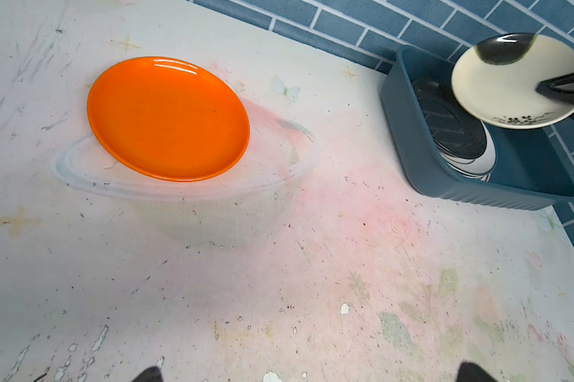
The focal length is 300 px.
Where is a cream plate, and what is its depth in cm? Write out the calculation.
Position in the image: (498, 88)
Edge pixels: (506, 128), (526, 33)
Size in the image = √((526 − 506)² + (128 − 33)²) = 97 px
Physical size ≈ 13.4 cm
Distance from the camera = focal length × physical size ÷ size in the image = 300 × 13.4 ÷ 97 = 41.4 cm
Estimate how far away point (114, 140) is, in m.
0.274
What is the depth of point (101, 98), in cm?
28.6
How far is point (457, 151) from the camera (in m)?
0.433
